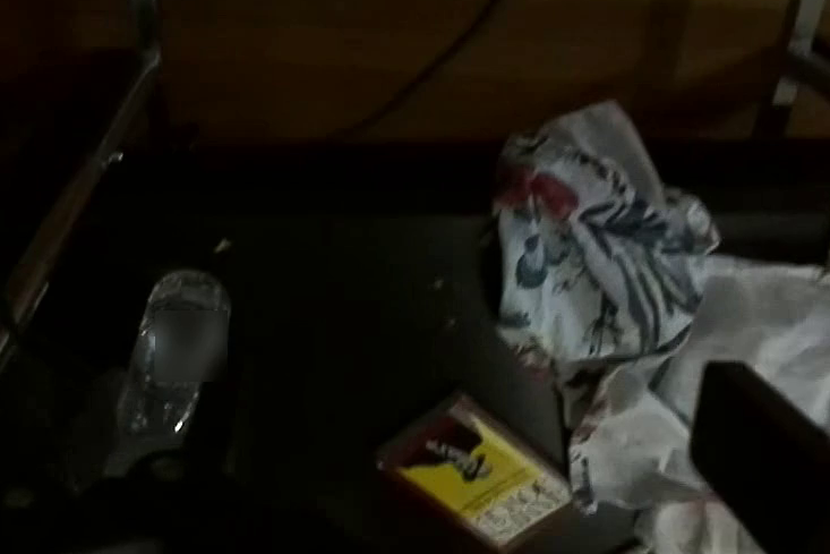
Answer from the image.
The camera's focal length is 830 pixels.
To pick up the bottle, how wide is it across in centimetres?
Around 6.3 cm
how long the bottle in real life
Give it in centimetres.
Around 13.8 cm
